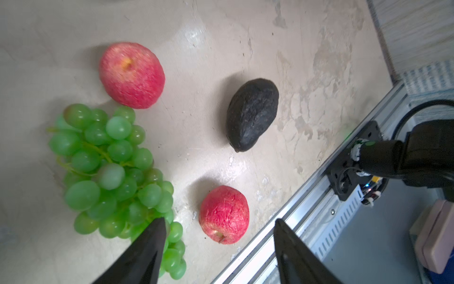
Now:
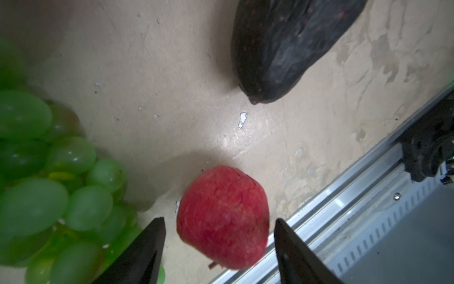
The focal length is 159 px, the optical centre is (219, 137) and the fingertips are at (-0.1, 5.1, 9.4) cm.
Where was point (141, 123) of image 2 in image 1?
[178, 163]
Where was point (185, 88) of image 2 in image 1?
[202, 144]
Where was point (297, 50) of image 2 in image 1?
[252, 131]
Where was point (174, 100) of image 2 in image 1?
[196, 150]
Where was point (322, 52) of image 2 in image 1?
[264, 131]
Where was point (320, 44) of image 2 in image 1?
[261, 128]
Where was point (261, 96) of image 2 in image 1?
[240, 148]
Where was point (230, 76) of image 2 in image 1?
[223, 138]
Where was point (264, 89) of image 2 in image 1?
[241, 145]
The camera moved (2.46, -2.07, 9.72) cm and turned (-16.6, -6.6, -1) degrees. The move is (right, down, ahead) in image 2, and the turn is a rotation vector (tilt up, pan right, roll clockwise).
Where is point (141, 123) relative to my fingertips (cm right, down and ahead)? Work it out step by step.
Match in image 1: (178, 163)
Lens distortion: small
Corrected for the turn = (178, 163) rotated by (16.6, 6.6, 1) degrees = (197, 116)
Disparity in x = 197 - 141 = 56 px
Pixels from centre = 197 - 219 = -22 px
Depth = (focal length * move right - pixels from centre * move ahead) / disparity = (159 * 2.46 - (-22) * 9.72) / 56 = (391.14 - (-213.84)) / 56 = 604.98 / 56 = 10.8 cm
Right of the camera = (x - centre x) * depth / focal length = (141 - 219) * 10.8 / 159 = -5.3 cm
Down from the camera = (y - centre y) * depth / focal length = (123 - 137) * 10.8 / 159 = -1.0 cm
Offset = (right, down, depth) - fingertips = (-5.3, -1.0, 10.8) - (-0.1, 5.1, 9.4) = (-5.2, -6.1, 1.4) cm
Would closing now pinch that exact spot? no
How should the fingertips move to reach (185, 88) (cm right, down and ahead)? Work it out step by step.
Match in image 1: (202, 144)
Lens distortion: small
Corrected for the turn = (202, 144) rotated by (16.6, 6.6, 1) degrees = (221, 97)
Disparity in x = 221 - 185 = 36 px
Pixels from centre = 221 - 219 = 2 px
Depth = (focal length * move right - pixels from centre * move ahead) / disparity = (159 * 2.46 - 2 * 9.72) / 36 = (391.14 - 19.44) / 36 = 371.7 / 36 = 10.3 cm
Right of the camera ≈ -2.1 cm
Down from the camera ≈ -3.0 cm
Offset = (right, down, depth) - fingertips = (-2.1, -3.0, 10.3) - (-0.1, 5.1, 9.4) = (-2.0, -8.1, 0.9) cm
Would closing now pinch that exact spot? no
